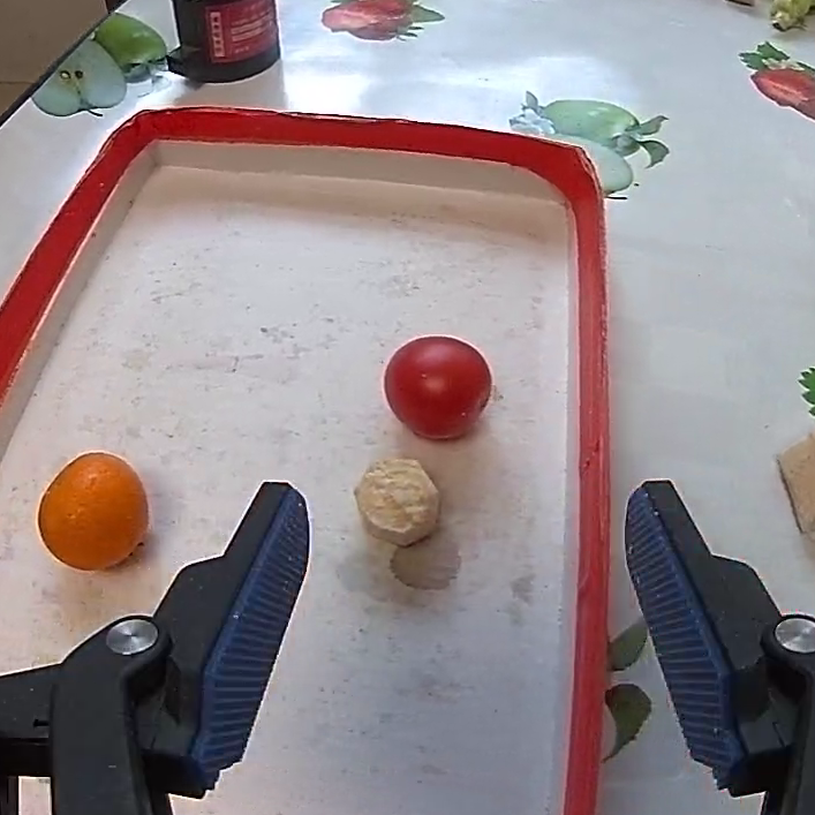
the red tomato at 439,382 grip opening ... 0.03 m.
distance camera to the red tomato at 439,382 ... 0.21 m.
